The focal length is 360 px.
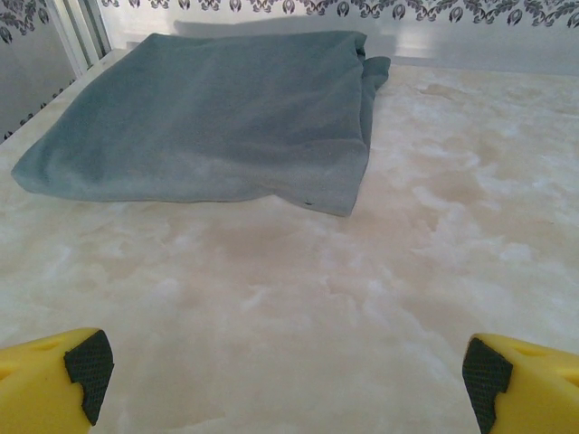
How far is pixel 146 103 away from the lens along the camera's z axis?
0.872 feet

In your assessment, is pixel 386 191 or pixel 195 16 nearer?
pixel 386 191

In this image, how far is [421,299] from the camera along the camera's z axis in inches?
7.27

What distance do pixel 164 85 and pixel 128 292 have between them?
177mm

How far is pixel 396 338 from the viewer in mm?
170

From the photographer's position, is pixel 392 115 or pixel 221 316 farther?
pixel 392 115

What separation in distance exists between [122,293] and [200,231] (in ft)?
0.18

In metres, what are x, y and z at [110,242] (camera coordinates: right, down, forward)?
(-0.103, 0.014, 0.212)

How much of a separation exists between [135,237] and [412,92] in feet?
0.93

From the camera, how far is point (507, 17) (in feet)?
1.21

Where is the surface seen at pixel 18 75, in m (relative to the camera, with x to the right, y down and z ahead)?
(-0.267, -0.146, 0.355)

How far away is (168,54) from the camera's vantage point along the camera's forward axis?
0.33 metres

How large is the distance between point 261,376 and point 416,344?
0.07 metres

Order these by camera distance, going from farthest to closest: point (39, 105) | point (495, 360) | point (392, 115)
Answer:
point (39, 105) → point (392, 115) → point (495, 360)

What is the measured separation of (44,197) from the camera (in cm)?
24.0

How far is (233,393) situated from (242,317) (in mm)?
36

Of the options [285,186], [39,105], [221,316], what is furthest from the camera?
[39,105]

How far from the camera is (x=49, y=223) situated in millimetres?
223

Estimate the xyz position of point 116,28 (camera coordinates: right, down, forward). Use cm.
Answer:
(-20.3, -23.3, 42.7)

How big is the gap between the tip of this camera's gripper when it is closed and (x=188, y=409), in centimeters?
8.2

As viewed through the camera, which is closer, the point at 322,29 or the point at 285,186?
the point at 285,186

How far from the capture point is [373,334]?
17.1cm

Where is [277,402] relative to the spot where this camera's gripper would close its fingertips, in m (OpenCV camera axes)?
(-0.003, 0.043, 0.057)

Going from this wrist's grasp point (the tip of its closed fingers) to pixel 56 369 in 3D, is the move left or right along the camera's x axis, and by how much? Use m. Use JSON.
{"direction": "left", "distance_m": 0.049}

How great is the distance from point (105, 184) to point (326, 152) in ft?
0.45

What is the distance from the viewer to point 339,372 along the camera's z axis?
0.16m

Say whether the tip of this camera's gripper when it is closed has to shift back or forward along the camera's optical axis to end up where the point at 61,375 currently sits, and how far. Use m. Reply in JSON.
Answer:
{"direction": "back", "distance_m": 0.018}
